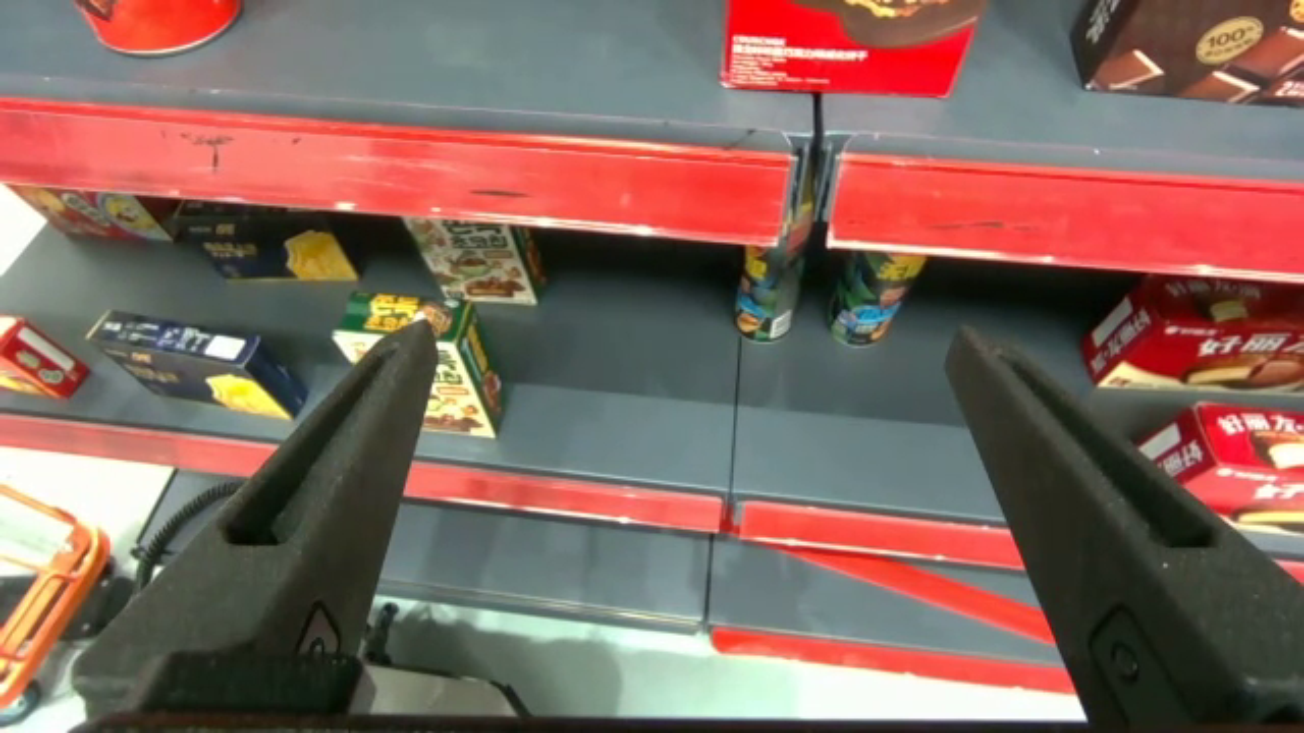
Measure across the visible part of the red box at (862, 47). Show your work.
Physical span ≈ 10.4 cm
Endpoints: (726, 47), (966, 47)
Apparent span = 966 − 726 = 240 px
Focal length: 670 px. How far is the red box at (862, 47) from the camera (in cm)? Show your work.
Distance from the camera = focal length × physical span ÷ apparent span = 670 × 10.4 ÷ 240 = 29.0 cm
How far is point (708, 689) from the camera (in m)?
1.082
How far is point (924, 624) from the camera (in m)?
0.966
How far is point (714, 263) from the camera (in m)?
0.779
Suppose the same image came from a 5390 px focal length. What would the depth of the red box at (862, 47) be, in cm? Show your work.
Distance from the camera = focal length × physical span ÷ apparent span = 5390 × 10.4 ÷ 240 = 233.6 cm
